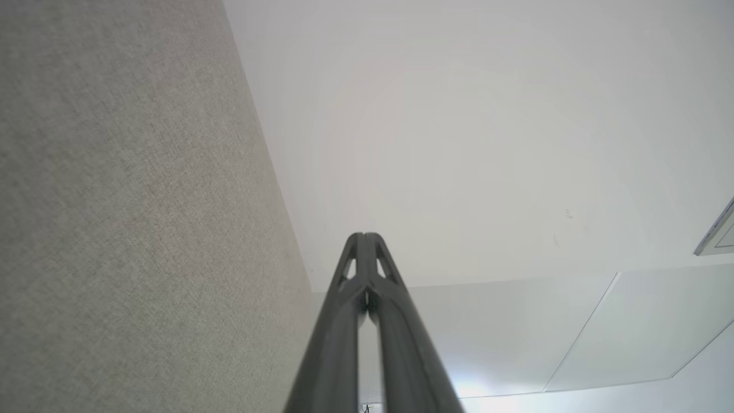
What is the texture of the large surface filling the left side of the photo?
It has a fine, speckled texture.
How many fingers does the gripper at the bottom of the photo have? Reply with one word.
Two
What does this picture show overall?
A dark gripper points towards large plain surfaces, with a speckled grey-beige one on the left and smooth white ones on the right.
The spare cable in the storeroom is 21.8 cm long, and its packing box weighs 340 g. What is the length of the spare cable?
21.8 cm
Depth-wise, the spot at (210, 211) or the spot at (169, 315): which comes first?
spot at (169, 315)
Which is the more distant of the point near (124, 207) and the spot at (285, 383)?
spot at (285, 383)
